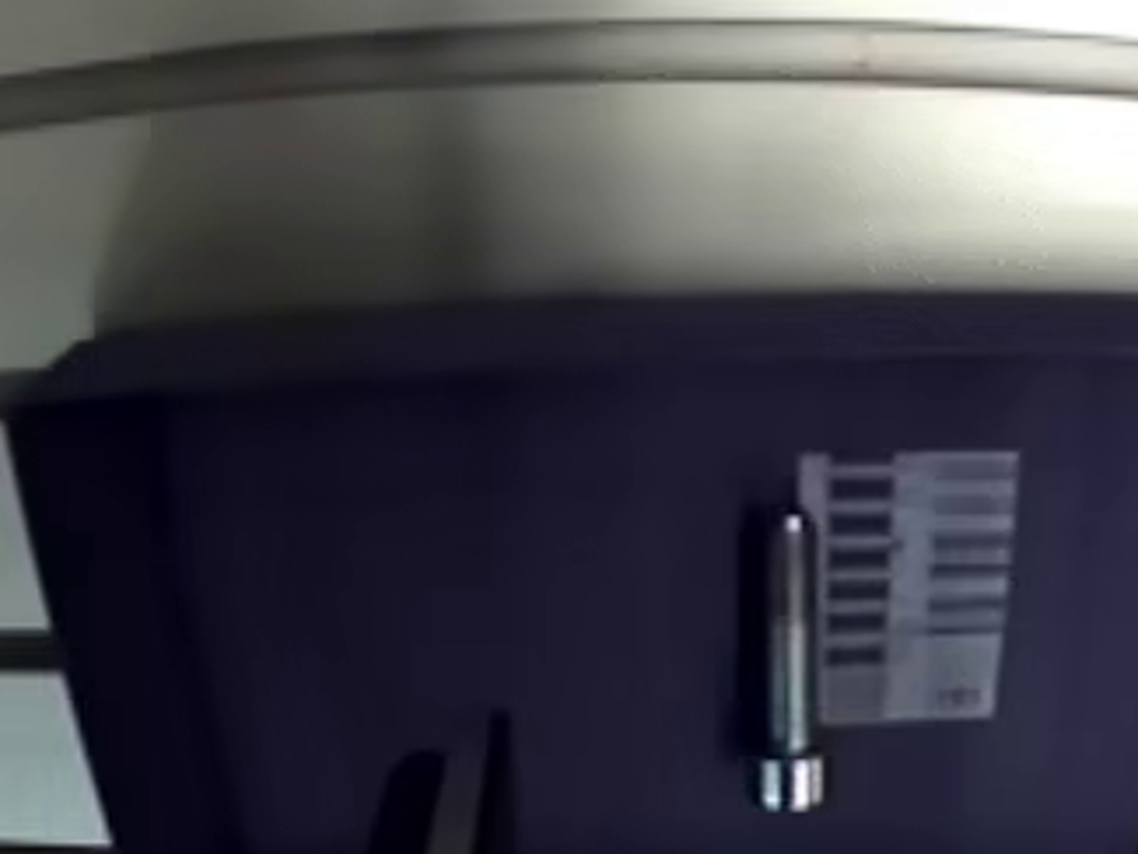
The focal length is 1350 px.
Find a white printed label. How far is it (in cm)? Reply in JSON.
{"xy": [912, 509], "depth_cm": 21.3}
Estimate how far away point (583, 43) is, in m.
0.193
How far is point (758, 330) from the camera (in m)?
0.186
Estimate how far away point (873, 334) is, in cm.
18.4
